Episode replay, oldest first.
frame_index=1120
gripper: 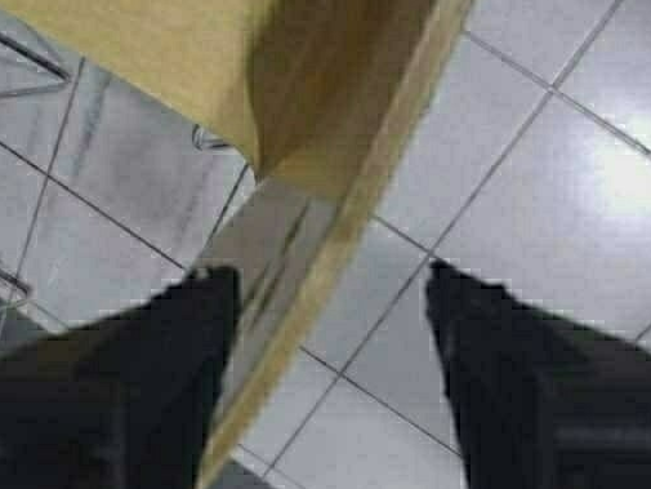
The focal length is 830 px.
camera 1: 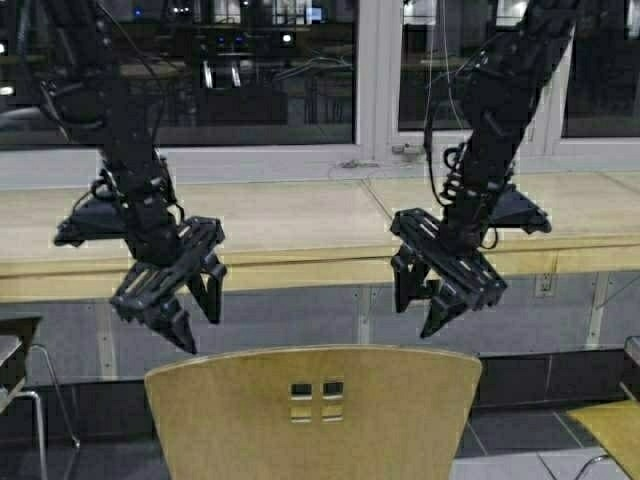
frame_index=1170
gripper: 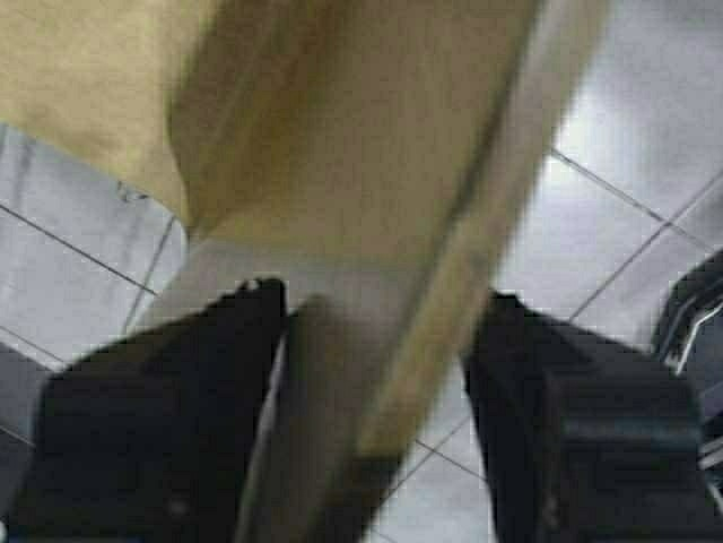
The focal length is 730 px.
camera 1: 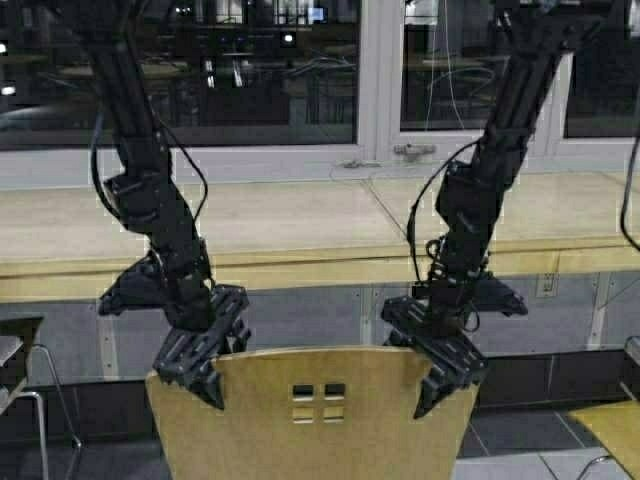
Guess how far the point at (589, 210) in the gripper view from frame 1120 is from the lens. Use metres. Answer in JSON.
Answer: {"estimate_m": 1.006}
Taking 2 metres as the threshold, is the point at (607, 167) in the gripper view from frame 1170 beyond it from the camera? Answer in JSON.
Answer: {"estimate": false}
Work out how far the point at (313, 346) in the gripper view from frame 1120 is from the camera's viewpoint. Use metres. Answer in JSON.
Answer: {"estimate_m": 1.279}
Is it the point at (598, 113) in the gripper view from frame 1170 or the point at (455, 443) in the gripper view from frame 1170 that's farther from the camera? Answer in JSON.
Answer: {"estimate": "point at (455, 443) in the gripper view from frame 1170"}
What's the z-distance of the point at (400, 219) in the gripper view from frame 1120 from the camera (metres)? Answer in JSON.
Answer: {"estimate_m": 1.109}
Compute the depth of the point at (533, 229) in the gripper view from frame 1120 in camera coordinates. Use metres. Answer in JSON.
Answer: {"estimate_m": 1.046}
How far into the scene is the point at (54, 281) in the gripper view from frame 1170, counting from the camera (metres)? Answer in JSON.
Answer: {"estimate_m": 1.164}
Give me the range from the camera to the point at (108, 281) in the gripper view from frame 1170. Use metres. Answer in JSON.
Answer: {"estimate_m": 1.144}
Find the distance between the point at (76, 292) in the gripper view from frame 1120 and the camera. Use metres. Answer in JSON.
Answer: {"estimate_m": 1.385}
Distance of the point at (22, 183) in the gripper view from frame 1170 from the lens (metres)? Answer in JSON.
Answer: {"estimate_m": 1.063}
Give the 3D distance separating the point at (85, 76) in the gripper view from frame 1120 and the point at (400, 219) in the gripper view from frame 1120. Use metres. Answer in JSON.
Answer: {"estimate_m": 0.476}
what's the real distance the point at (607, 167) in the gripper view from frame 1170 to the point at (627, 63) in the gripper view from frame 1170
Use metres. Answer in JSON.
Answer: {"estimate_m": 0.128}
